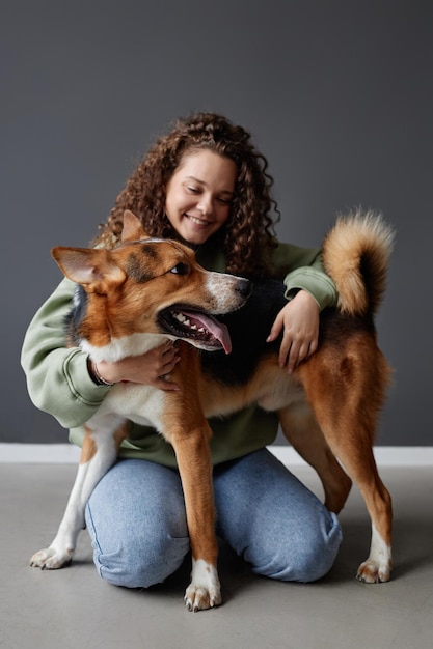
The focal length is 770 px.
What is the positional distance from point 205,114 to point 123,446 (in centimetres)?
105

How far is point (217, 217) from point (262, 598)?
3.54ft

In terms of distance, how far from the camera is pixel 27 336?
225 cm

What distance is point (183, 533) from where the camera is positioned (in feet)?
6.73

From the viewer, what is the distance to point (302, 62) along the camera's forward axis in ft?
11.8

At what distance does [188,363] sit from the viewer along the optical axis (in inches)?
82.7

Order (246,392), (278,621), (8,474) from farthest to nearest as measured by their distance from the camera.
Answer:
(8,474) > (246,392) > (278,621)

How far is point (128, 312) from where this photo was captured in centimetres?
185

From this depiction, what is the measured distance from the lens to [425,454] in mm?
3709

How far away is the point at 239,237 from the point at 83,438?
0.75 metres

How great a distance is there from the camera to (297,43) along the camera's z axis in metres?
3.60

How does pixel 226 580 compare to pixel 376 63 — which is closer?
pixel 226 580

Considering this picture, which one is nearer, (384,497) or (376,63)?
(384,497)

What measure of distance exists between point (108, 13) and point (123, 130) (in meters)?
0.53

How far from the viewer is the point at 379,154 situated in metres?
3.61

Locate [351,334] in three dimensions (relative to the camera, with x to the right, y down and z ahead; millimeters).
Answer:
(388, 28, 2211)

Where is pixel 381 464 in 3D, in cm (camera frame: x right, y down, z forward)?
(80, 68, 371)

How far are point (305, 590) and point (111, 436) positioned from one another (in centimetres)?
69

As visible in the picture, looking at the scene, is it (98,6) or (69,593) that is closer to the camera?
(69,593)

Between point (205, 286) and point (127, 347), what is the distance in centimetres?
25

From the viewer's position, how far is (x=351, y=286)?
2219 millimetres

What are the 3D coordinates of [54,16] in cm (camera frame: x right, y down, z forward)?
(-76, -145, 360)

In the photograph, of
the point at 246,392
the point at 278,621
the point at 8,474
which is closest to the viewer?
the point at 278,621
